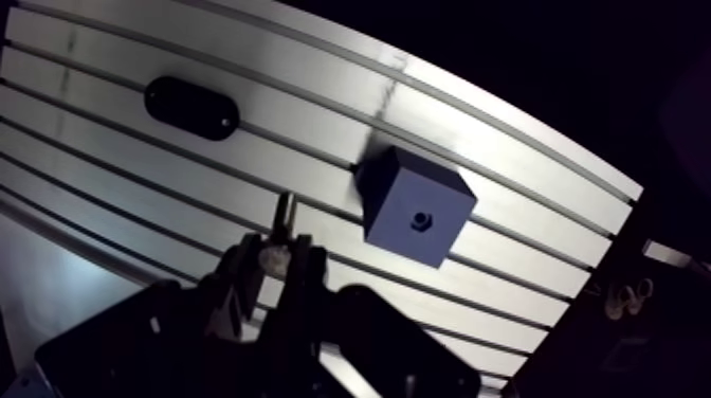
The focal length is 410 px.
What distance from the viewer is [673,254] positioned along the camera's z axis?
152.3 cm

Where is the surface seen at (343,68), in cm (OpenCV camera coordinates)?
(-0.7, -13.0, 35.7)

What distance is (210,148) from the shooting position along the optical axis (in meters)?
0.390

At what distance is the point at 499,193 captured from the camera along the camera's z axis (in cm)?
40.5

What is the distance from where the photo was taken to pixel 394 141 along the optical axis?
0.385 meters

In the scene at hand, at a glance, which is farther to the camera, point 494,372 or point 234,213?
point 494,372

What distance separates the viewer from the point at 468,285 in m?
0.453

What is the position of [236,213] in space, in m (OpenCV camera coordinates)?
(-0.121, 0.003, 0.417)

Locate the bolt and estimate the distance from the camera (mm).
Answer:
[281, 217], 182 mm

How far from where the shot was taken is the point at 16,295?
46.5 cm

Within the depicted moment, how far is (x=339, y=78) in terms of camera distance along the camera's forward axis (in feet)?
1.185

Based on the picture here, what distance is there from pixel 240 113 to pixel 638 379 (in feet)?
8.953

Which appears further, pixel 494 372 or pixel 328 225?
pixel 494 372

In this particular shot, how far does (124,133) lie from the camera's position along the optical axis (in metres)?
0.383

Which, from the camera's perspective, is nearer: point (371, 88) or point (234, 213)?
point (371, 88)

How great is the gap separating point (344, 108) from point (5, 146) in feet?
1.468

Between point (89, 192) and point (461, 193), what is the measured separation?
411 mm

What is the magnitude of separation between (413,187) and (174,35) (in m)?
0.270
